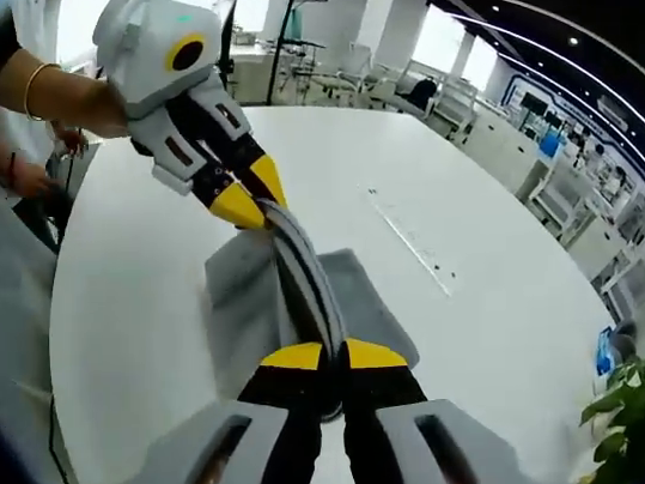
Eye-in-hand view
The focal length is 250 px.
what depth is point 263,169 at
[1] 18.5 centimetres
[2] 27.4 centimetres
[1] 18.5 centimetres
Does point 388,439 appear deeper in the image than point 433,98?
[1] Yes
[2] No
[2] No
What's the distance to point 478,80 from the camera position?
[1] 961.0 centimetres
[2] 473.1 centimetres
[2] 473.1 centimetres
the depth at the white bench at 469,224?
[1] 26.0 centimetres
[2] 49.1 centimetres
[2] 49.1 centimetres
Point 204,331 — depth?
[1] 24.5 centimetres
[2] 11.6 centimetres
[1] 24.5 centimetres
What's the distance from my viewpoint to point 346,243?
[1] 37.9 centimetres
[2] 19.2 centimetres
[1] 37.9 centimetres
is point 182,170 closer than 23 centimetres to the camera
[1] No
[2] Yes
[2] Yes
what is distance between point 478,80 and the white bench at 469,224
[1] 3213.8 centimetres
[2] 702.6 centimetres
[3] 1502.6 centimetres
[2] 702.6 centimetres
